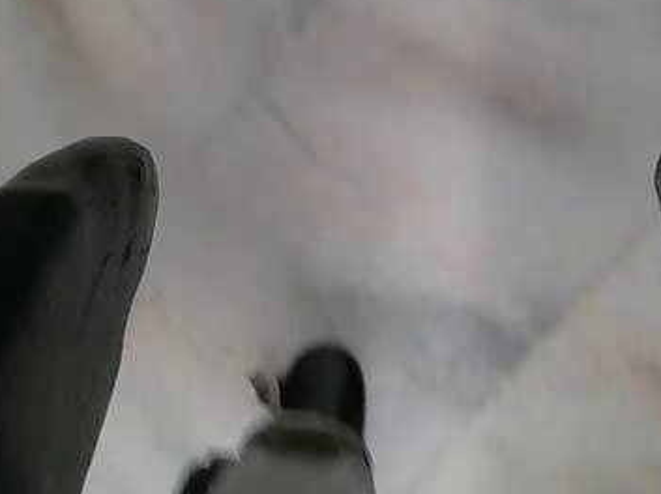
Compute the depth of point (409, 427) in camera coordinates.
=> about 662 mm
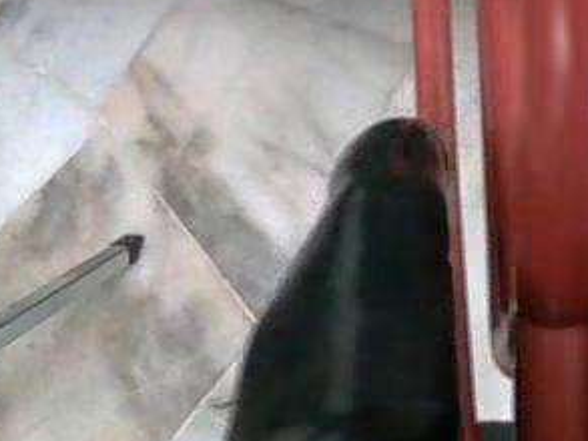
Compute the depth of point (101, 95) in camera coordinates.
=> about 1009 mm
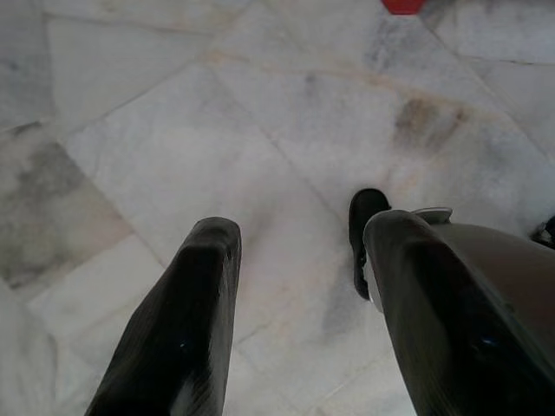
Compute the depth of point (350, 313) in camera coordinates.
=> about 652 mm
